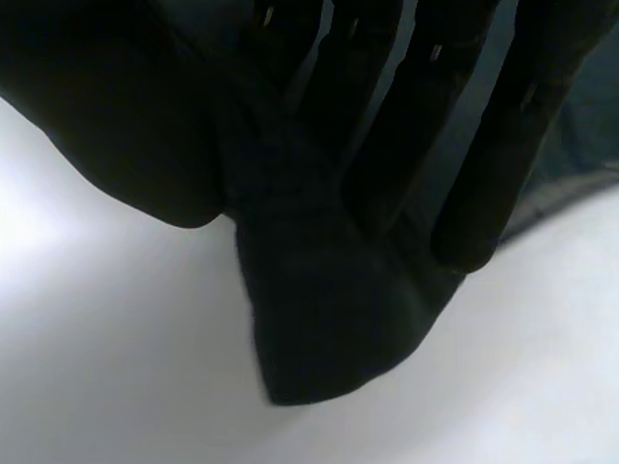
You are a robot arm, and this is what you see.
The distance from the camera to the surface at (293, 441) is 209 millimetres.
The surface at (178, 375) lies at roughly 205 millimetres from the camera.
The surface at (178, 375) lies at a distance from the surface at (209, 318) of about 26 millimetres.
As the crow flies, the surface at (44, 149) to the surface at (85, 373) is 88 millimetres.
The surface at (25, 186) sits 200 millimetres from the camera.
